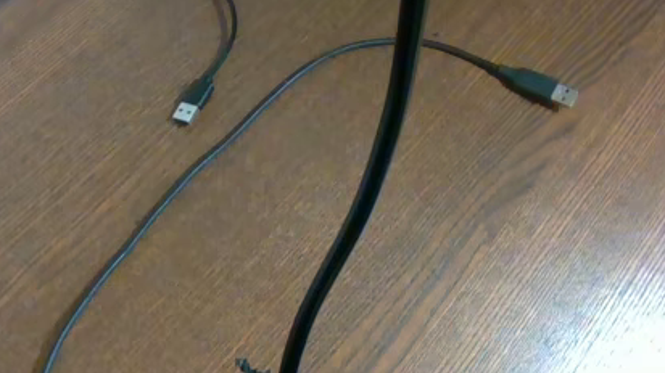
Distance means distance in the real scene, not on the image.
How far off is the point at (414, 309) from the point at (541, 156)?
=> Approximately 12.6 cm
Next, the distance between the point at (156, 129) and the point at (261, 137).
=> Approximately 6.4 cm
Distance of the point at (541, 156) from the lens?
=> Approximately 32.7 cm
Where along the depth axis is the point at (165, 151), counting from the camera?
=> Approximately 30.7 cm
